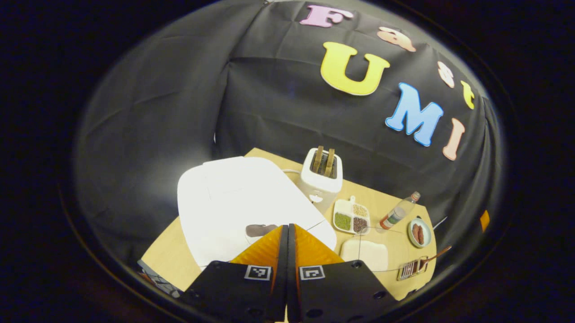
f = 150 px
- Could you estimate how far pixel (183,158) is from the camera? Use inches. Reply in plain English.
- From the viewpoint of this photo, pixel (183,158) is 27.3 in away.
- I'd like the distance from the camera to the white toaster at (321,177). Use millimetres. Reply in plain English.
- Along the camera's viewing axis, the white toaster at (321,177) is 432 mm out.
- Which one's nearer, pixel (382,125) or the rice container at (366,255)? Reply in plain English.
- Of pixel (382,125) and the rice container at (366,255), the shallower in depth is the rice container at (366,255).
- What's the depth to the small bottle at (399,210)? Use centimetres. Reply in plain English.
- Looking through the camera, the small bottle at (399,210) is about 39.6 cm away.
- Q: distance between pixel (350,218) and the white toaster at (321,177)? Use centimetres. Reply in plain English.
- The straight-line distance between pixel (350,218) and the white toaster at (321,177) is 25.3 cm.
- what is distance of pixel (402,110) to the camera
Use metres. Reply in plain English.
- From the viewpoint of this photo, pixel (402,110) is 0.527 m away.
